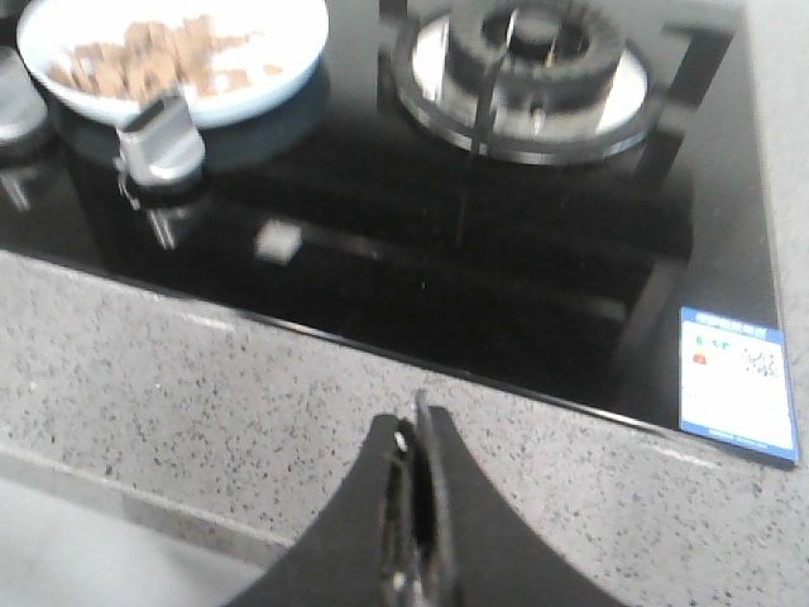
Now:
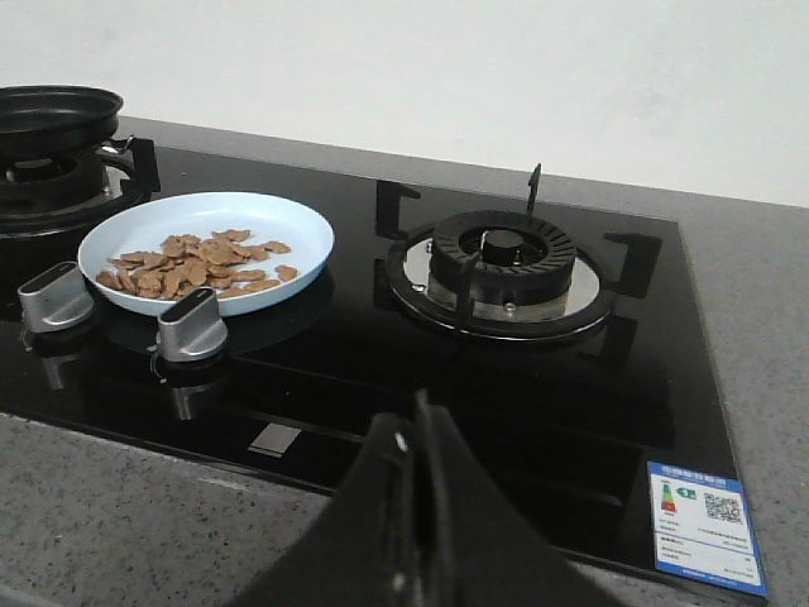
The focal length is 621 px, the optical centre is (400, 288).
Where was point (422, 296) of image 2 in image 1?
[434, 105]
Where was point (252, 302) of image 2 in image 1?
[231, 114]
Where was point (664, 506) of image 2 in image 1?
[694, 359]
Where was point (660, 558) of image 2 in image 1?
[685, 417]
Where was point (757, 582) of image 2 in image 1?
[790, 445]
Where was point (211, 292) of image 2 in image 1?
[180, 100]
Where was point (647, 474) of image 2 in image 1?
[680, 322]
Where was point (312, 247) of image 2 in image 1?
[303, 41]
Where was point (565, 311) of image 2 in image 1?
[602, 123]
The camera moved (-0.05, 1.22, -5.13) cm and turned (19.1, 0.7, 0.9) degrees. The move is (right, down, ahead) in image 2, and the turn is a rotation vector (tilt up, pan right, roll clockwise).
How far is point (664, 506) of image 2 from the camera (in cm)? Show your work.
Match in image 1: (694, 359)
Lens distortion: small
With the camera's turn undone = (694, 359) rotated by (-19.1, -0.7, -0.9) degrees = (716, 579)
Parallax in y = 579 - 506 = 73 px
Pixels from centre = 579 - 288 = 291 px
Depth = (focal length * move down - pixels from centre * move ahead) / parallax = (621 * 1.22 - 291 * (-5.13)) / 73 = (757.62 - (-1492.83)) / 73 = 2250.45 / 73 = 30.8 cm
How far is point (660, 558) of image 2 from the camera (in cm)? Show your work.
Match in image 1: (685, 417)
Lens distortion: small
With the camera's turn undone = (685, 417) rotated by (-19.1, -0.7, -0.9) degrees = (718, 652)
Parallax in y = 652 - 558 = 94 px
Pixels from centre = 652 - 288 = 364 px
Depth = (focal length * move down - pixels from centre * move ahead) / parallax = (621 * 1.22 - 364 * (-5.13)) / 94 = (757.62 - (-1867.32)) / 94 = 2624.94 / 94 = 27.9 cm
